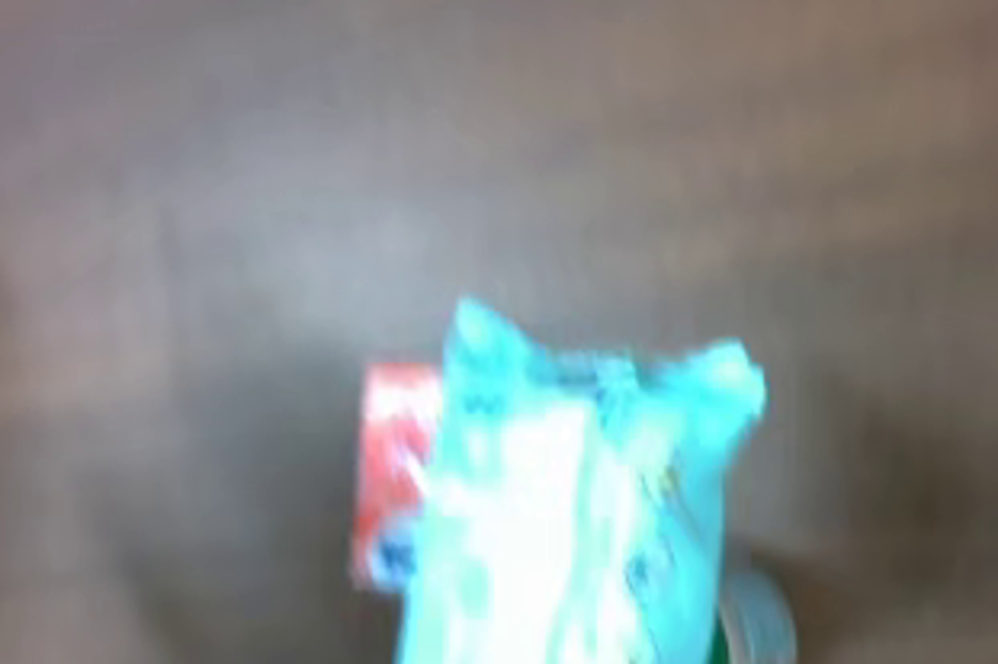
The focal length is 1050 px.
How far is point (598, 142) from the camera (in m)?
0.347
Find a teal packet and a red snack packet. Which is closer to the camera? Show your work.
Teal packet: pixel (588, 441), depth: about 21.1 cm
Red snack packet: pixel (402, 386), depth: about 34.1 cm
Compare the depths: 21.1 < 34.1
Closer: teal packet
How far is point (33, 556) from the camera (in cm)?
46.1
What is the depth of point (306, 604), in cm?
38.9
